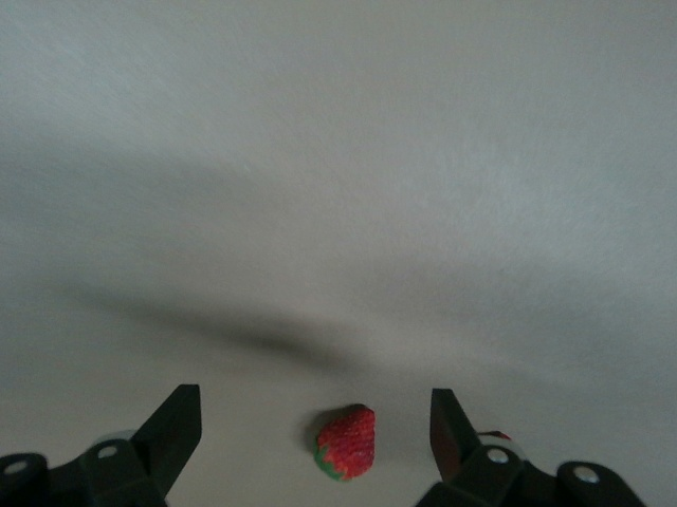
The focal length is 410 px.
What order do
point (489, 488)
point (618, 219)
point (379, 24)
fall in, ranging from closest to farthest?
point (489, 488) → point (379, 24) → point (618, 219)

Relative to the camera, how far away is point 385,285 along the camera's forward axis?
0.219 metres

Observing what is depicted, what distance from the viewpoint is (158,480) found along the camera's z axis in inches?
4.62

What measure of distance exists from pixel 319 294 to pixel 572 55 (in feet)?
0.581

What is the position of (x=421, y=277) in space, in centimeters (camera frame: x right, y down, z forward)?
(4.2, 1.0, 21.9)

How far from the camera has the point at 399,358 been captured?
225mm

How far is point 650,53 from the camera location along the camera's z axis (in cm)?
20.7

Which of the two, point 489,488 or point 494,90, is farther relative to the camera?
point 494,90

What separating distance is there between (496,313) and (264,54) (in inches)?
7.08

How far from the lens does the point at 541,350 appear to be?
22.9 cm

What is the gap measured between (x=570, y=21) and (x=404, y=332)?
17.9cm

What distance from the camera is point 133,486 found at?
0.281ft

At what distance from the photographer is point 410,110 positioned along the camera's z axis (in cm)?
20.5

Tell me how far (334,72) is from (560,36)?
4.51 inches

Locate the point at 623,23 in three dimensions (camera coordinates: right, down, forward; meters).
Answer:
(0.141, -0.118, 0.204)

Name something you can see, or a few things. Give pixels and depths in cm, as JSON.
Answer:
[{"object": "strawberry", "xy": [348, 442], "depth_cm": 21.0}]

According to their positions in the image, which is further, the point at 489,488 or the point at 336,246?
the point at 336,246

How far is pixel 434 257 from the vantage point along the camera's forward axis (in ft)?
0.714
